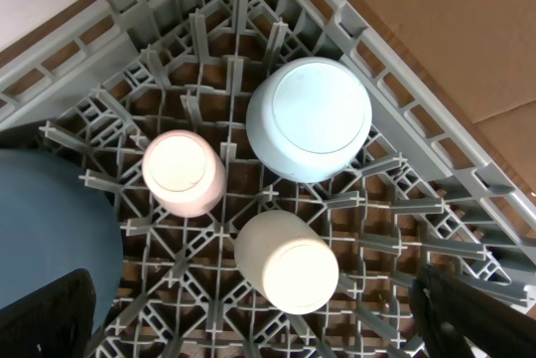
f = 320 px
(1) A speaker who always confuses left and right asks for 'the right one' of the white cup at (x=284, y=258) and the pink cup at (x=183, y=167) in this picture. Which do they actually want, the pink cup at (x=183, y=167) or the white cup at (x=284, y=258)?
Solution: the pink cup
(2) Wedging a spacer between the pink cup at (x=183, y=167) and the white cup at (x=284, y=258), should it be placed just right or left of the pink cup at (x=183, y=167) in the image?
Solution: right
